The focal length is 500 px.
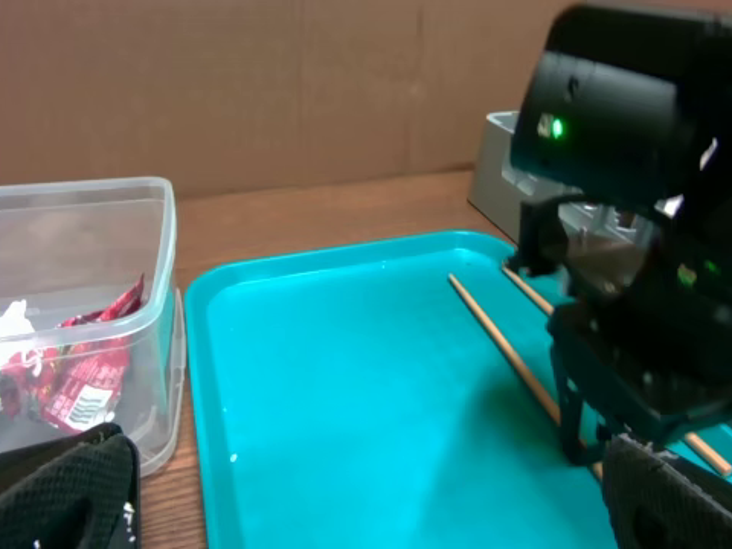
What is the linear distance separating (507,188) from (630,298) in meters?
0.324

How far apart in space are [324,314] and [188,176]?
0.287 m

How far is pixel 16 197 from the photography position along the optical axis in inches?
13.46

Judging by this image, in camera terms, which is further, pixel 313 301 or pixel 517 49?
pixel 517 49

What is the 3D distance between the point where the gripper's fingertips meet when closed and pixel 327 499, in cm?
19.5

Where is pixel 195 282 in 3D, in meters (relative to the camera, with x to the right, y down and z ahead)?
(-0.140, 0.007, 0.410)

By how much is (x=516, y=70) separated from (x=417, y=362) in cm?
45.5

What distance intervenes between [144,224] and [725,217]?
13.96 inches

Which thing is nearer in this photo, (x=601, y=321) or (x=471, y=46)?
(x=601, y=321)

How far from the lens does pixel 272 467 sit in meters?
0.284

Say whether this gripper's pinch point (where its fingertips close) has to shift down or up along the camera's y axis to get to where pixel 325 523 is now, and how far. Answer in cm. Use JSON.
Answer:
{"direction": "down", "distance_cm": 9.6}

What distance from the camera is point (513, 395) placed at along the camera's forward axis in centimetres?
33.6

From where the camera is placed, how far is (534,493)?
10.78 inches

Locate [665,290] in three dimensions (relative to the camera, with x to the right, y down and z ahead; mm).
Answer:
(123, 7, 201)

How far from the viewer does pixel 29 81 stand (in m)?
0.483

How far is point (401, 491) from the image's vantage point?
27.3cm

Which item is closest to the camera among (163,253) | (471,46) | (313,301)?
(163,253)

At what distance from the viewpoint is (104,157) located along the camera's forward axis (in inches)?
21.28

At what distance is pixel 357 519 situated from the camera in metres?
0.259

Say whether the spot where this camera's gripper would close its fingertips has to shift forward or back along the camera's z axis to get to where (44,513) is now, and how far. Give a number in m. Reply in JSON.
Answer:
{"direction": "back", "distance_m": 0.024}

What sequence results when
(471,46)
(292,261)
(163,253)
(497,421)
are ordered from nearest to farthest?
(163,253) < (497,421) < (292,261) < (471,46)

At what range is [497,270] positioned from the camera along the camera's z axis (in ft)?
1.530

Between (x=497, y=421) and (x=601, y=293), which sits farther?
(x=497, y=421)

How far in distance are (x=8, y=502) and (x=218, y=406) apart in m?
0.263

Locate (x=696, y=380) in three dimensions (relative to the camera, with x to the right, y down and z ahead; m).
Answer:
(0.138, 0.044, 0.204)

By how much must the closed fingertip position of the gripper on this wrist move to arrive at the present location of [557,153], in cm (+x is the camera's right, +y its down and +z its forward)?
(7.7, -8.2, 10.2)

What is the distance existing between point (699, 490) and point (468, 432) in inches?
9.83
